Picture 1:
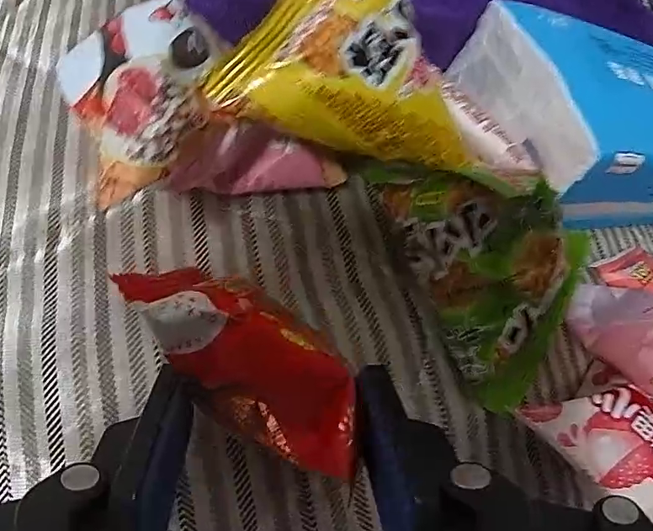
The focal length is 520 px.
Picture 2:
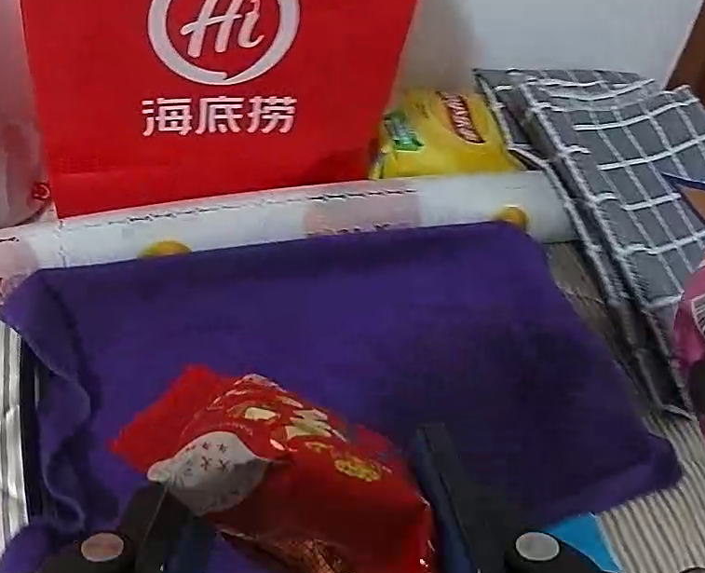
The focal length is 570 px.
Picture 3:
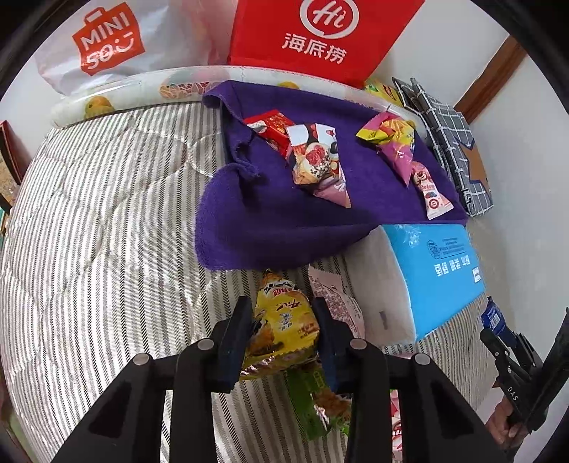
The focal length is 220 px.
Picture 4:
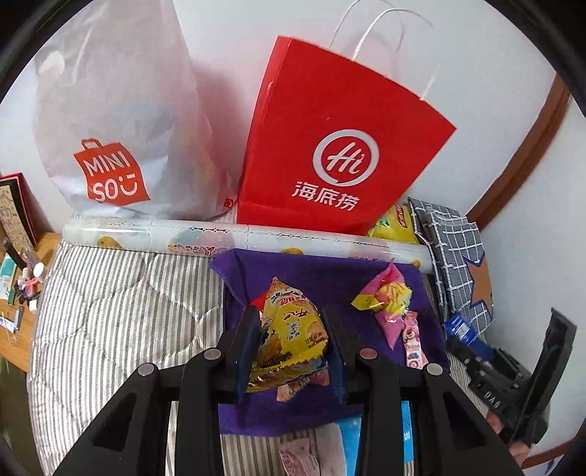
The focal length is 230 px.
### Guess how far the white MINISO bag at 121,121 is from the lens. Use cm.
13.1 cm

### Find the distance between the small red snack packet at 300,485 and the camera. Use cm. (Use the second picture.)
9.2 cm

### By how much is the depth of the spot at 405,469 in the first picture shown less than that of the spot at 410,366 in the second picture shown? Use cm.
26.2 cm

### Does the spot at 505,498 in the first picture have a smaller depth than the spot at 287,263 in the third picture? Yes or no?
yes

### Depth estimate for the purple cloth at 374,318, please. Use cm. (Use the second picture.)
36.2 cm

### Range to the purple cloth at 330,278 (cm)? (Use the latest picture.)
32.3 cm

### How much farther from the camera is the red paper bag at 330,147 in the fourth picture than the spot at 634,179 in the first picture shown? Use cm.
6.4 cm

